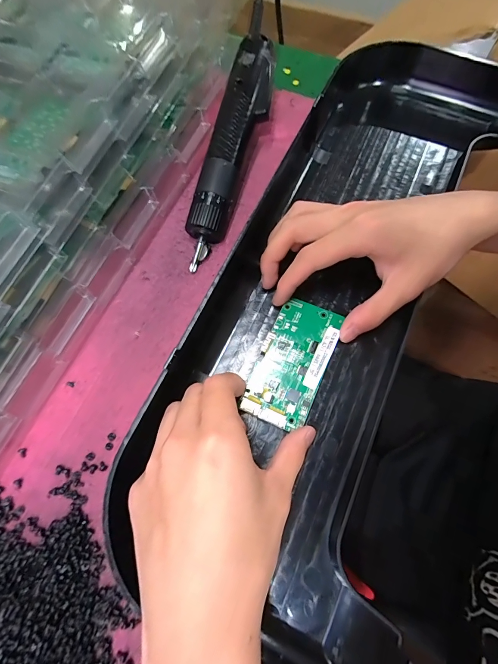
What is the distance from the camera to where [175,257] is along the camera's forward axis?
0.302 metres

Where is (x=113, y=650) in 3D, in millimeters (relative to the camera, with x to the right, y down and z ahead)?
(-79, 186, 201)

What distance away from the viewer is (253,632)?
147mm

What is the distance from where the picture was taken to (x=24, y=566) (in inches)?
8.45

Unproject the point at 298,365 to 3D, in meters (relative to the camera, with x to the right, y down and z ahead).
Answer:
(0.036, 0.024, 0.251)

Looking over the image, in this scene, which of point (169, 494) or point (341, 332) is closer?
point (169, 494)

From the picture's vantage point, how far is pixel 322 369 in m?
0.250

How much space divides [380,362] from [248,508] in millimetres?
147

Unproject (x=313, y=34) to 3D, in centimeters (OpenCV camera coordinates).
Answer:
(16.3, -74.7, 86.8)

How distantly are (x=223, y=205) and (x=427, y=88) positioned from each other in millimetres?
243

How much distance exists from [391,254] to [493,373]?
0.605 metres

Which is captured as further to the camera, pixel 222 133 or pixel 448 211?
pixel 222 133

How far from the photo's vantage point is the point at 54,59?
28.7 cm

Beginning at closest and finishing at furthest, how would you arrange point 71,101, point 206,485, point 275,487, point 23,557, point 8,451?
1. point 206,485
2. point 275,487
3. point 23,557
4. point 8,451
5. point 71,101

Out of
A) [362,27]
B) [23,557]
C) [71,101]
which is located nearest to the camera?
[23,557]

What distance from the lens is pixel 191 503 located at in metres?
0.160

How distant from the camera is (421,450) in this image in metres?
0.390

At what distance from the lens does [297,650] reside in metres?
0.191

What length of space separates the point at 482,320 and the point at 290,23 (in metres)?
0.853

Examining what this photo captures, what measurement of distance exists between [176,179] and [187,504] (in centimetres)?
28.6

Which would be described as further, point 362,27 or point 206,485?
point 362,27

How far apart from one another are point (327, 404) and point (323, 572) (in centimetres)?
10.3

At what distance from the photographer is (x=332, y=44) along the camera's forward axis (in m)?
0.870
